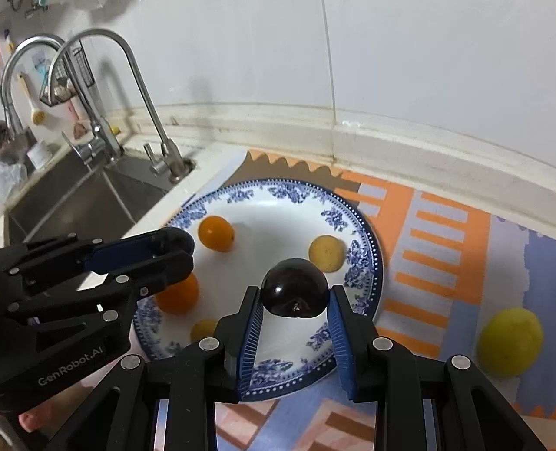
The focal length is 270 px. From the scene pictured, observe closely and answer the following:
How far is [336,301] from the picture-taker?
0.101 metres

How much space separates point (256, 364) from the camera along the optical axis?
6.42 inches

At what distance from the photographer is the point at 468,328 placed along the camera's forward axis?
150mm

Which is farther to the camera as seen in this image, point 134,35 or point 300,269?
point 134,35

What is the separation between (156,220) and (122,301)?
0.710 ft

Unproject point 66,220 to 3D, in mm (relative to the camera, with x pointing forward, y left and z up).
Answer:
(403, 415, 7)

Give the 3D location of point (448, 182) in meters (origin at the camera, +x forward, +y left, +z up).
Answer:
(0.244, -0.183, 0.046)

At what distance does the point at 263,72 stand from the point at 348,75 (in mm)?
111

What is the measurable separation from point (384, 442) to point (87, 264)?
174 millimetres

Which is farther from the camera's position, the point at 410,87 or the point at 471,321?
the point at 410,87

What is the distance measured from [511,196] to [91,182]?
0.716 metres

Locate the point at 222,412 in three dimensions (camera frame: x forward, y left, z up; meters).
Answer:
(0.148, 0.040, -0.128)

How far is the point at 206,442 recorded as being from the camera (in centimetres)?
4.0

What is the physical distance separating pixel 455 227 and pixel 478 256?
0.123 ft

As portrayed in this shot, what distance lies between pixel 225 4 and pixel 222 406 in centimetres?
40.2

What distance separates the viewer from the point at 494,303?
15.5 cm

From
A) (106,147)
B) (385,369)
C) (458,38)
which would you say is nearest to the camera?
(385,369)

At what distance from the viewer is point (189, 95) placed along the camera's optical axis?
15.39 inches

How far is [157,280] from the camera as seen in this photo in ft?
0.433

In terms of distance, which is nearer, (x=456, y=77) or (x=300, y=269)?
(x=300, y=269)

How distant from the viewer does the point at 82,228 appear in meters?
0.370

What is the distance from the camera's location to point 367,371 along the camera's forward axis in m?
0.066

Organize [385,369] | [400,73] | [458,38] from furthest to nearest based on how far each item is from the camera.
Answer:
[400,73] → [458,38] → [385,369]
